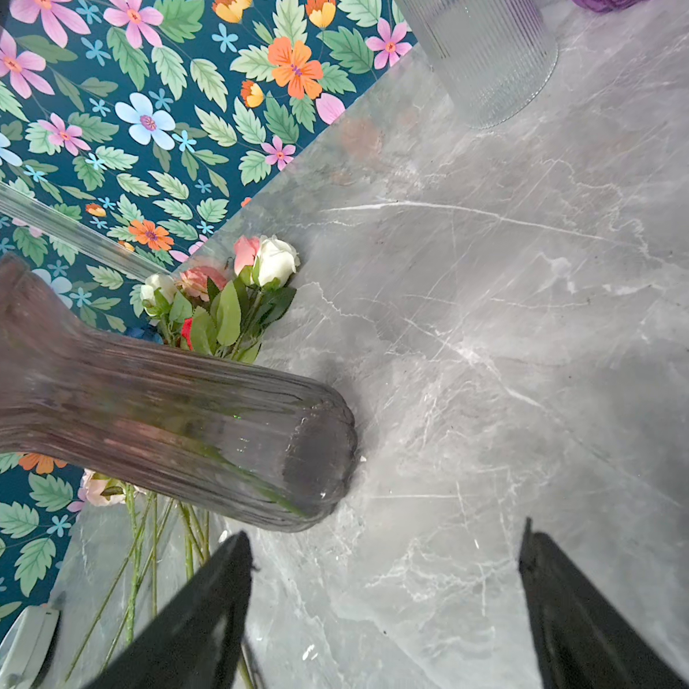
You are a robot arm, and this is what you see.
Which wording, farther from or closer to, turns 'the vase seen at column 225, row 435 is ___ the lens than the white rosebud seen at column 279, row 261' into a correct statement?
closer to
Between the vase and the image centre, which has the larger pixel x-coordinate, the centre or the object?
the centre
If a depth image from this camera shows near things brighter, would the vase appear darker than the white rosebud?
no
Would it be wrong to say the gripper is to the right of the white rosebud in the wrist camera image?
no
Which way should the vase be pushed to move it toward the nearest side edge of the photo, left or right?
left
